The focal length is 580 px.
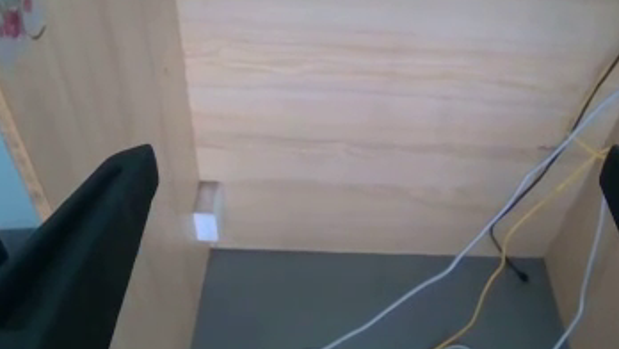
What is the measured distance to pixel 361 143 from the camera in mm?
1024

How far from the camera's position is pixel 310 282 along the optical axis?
1169 mm

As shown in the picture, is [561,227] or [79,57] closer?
[79,57]

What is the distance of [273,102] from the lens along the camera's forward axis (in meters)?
0.962

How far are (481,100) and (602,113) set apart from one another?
0.204 m

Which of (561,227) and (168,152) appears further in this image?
(561,227)

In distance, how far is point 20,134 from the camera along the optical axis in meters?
0.407

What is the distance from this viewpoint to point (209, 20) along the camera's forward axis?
33.91 inches

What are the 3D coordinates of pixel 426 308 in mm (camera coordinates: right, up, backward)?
(226, -261, -1140)

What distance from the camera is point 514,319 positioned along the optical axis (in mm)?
1133

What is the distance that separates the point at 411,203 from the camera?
44.37 inches

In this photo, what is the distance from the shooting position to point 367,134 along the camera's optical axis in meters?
1.007

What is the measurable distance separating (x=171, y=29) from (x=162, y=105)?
0.111 meters

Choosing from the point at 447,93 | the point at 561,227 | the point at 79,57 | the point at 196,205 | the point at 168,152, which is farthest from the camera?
the point at 561,227

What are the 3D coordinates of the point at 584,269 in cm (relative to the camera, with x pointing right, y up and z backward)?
(50.1, -17.5, -106.2)

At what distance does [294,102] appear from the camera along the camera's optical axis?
0.962 m

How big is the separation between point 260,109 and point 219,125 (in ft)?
0.249

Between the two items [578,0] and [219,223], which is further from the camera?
[219,223]

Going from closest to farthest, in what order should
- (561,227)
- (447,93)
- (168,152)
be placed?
1. (168,152)
2. (447,93)
3. (561,227)

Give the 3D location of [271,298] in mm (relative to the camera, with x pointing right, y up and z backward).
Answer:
(-71, -238, -1140)

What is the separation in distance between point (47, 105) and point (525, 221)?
955 mm

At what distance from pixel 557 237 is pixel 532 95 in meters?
0.360

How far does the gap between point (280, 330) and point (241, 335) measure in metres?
0.071
